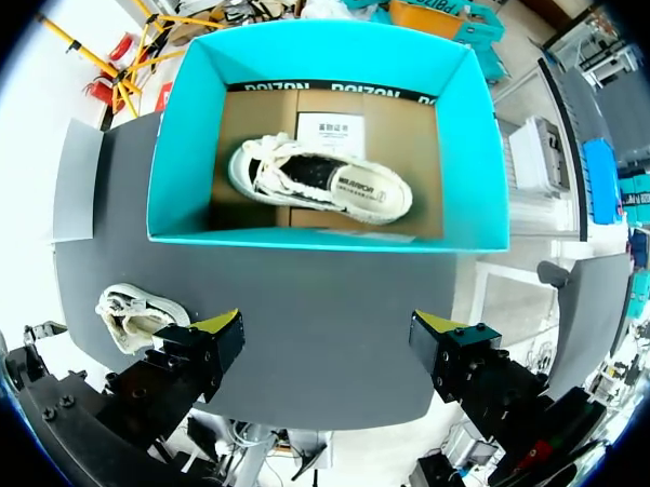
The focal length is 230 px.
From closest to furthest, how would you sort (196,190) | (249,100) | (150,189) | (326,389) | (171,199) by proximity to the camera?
(150,189)
(171,199)
(196,190)
(249,100)
(326,389)

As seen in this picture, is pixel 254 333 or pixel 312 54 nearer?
pixel 312 54

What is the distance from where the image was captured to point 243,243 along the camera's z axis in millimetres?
191

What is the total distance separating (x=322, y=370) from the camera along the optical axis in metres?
0.36

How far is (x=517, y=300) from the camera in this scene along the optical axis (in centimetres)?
62.5

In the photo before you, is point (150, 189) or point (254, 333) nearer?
point (150, 189)

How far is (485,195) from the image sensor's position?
0.23 meters

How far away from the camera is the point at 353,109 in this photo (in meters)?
0.33

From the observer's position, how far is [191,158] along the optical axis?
0.27m

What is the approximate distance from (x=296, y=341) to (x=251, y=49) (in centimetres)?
46.6

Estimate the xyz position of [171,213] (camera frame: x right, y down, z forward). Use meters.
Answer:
(-0.190, -0.036, 0.234)

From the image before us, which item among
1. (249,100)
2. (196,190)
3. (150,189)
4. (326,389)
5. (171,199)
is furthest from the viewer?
(326,389)

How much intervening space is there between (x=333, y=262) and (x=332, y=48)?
323 millimetres

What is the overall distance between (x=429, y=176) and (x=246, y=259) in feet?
1.07

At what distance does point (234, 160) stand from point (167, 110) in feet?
0.41

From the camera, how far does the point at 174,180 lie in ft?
0.77

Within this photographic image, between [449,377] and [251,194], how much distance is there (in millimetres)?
308

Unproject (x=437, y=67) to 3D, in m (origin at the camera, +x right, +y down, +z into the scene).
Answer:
(0.169, -0.263, 0.235)

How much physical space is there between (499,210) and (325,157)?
221 mm

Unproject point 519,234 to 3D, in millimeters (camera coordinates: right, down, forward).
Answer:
(645, -22, 552)

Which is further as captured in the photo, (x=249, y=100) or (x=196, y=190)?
(x=249, y=100)

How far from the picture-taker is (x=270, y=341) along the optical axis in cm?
35.6

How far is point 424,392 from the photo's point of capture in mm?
362
